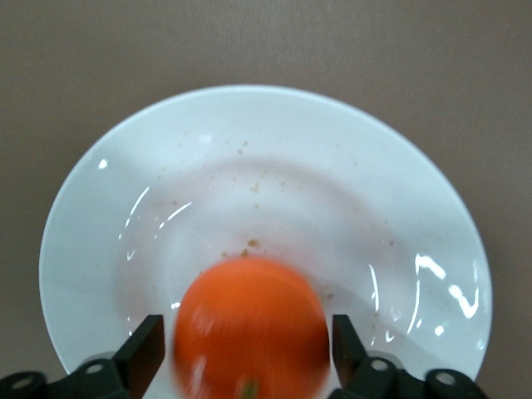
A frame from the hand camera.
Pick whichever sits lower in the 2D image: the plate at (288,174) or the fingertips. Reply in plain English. In the 2D image, the fingertips appear lower than the plate at (288,174).
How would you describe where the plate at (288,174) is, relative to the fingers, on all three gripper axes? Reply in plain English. The plate at (288,174) is 21 mm to the right, 76 mm up and 11 mm forward.
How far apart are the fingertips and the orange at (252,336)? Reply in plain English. Distance is 42 mm.
